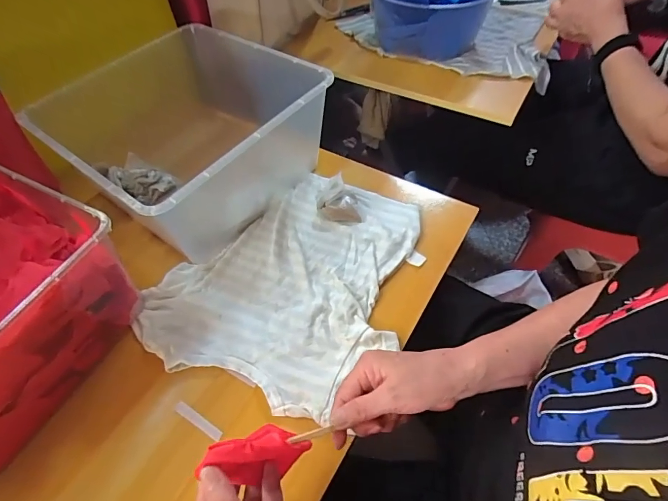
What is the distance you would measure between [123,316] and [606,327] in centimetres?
47.7

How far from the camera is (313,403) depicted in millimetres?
395

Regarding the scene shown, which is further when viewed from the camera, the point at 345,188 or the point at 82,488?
the point at 345,188

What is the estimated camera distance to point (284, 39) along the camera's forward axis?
76.8 cm

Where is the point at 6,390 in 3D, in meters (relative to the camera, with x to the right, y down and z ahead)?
(-0.292, 0.125, 0.342)

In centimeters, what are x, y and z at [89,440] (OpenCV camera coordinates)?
(-25.0, 19.5, 39.4)

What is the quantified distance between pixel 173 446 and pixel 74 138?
456mm

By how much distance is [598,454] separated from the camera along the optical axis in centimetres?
21.3

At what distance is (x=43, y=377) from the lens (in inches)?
14.77

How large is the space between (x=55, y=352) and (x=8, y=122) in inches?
11.87

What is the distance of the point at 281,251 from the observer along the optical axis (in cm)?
51.2

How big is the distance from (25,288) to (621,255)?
0.911 meters

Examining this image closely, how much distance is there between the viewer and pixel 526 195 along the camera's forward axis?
27.12 inches

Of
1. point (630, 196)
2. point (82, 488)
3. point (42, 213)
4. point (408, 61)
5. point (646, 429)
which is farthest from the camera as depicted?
point (408, 61)

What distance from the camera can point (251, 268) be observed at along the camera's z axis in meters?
0.498

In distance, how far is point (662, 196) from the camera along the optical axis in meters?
0.597

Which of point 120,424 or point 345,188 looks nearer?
point 120,424

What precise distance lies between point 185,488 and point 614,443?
34.7 cm

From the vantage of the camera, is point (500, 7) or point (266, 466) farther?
point (500, 7)

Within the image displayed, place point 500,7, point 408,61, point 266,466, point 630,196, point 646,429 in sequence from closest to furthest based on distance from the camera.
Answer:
point 646,429, point 266,466, point 630,196, point 408,61, point 500,7

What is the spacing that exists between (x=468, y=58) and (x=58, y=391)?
770mm

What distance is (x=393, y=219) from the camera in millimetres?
537

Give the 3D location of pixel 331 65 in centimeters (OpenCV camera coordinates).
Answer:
(-0.4, -32.9, 69.4)
